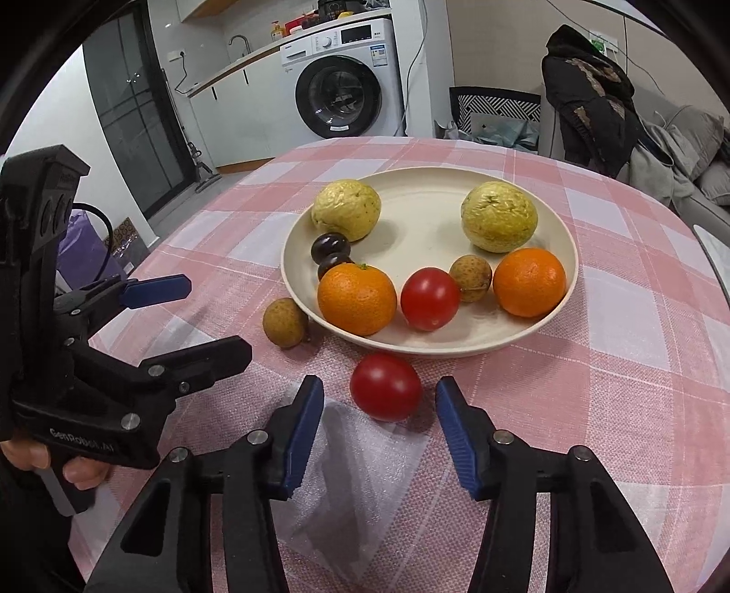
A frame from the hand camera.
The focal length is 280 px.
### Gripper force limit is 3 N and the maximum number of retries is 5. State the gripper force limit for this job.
3 N

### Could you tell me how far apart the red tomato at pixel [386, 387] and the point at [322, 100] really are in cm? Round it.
158 centimetres

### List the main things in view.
Plate, fruit, tomatoes, grippers, checked tablecloth, washing machine, sofa

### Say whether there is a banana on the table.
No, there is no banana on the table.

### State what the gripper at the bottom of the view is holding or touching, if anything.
It does not appear to be holding anything; its open jaws are on either side of a red tomato.

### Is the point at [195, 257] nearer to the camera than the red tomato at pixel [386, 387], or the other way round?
the red tomato at pixel [386, 387]

